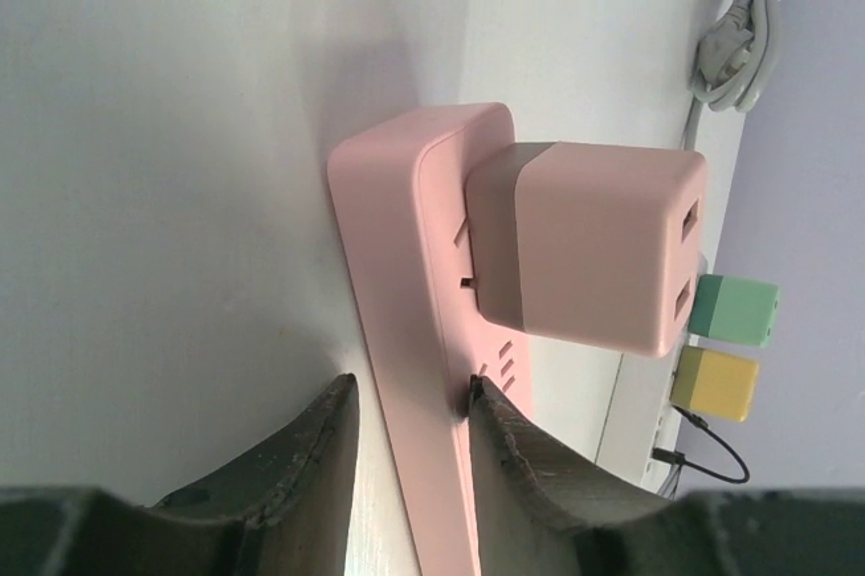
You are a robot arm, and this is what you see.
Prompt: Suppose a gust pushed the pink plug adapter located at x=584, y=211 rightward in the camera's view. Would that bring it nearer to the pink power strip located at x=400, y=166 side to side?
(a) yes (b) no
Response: b

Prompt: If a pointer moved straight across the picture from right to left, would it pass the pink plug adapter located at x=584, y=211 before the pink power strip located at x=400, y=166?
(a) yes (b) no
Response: a

